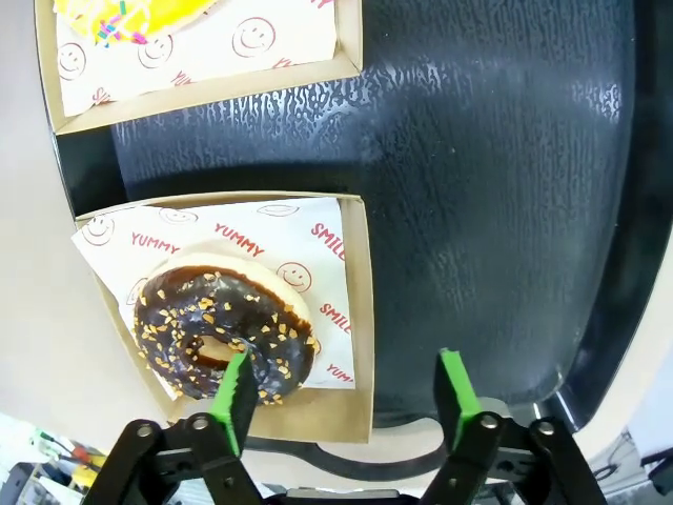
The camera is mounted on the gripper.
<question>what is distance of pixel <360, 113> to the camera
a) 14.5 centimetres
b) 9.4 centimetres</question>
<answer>a) 14.5 centimetres</answer>
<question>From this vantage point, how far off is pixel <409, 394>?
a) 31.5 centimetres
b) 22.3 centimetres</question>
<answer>b) 22.3 centimetres</answer>
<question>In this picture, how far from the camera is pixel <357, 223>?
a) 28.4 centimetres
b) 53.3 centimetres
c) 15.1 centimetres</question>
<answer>c) 15.1 centimetres</answer>
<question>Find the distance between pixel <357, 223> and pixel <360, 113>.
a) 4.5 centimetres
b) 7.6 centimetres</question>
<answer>a) 4.5 centimetres</answer>
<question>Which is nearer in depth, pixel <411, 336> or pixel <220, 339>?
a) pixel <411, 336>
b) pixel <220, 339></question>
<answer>b) pixel <220, 339></answer>
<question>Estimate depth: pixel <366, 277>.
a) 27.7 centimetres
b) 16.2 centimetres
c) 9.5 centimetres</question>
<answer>b) 16.2 centimetres</answer>
